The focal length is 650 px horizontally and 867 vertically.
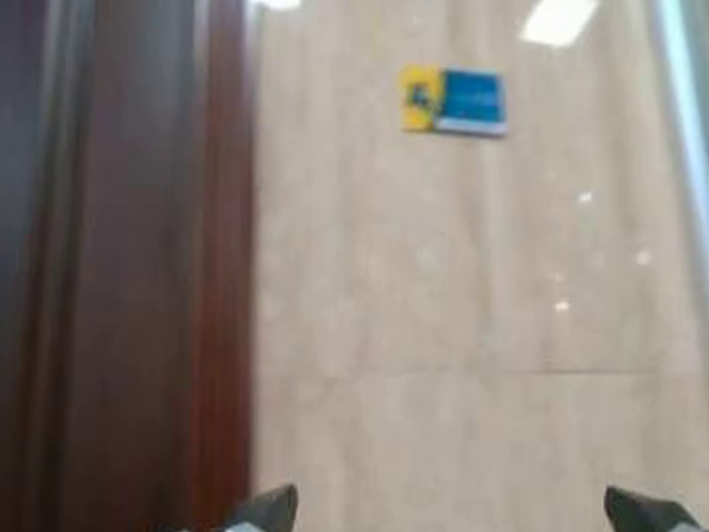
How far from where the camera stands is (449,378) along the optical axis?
62.2 cm

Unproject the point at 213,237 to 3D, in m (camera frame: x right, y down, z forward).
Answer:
(-0.130, -0.020, 0.633)

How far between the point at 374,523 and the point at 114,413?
0.280 metres

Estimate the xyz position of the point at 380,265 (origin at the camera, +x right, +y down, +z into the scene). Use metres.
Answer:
(0.029, -0.001, 0.647)

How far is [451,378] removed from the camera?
2.042 feet

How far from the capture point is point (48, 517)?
63.6 cm

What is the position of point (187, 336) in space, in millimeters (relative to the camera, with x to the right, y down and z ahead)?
(-170, 55, 695)

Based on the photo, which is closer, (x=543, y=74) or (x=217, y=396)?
(x=217, y=396)

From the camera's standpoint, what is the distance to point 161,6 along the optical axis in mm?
807

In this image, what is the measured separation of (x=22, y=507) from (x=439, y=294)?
42.6cm

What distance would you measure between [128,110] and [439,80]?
0.354 meters

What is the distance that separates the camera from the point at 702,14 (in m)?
0.765

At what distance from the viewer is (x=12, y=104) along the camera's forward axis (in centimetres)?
74.9

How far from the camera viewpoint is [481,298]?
65.1 cm

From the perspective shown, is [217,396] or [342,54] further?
[342,54]

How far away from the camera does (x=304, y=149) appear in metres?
0.673

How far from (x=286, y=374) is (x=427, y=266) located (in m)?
0.163

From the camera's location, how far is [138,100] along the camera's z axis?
2.519ft

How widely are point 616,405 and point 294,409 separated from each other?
1.067 ft

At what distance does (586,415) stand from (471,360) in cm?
12.6
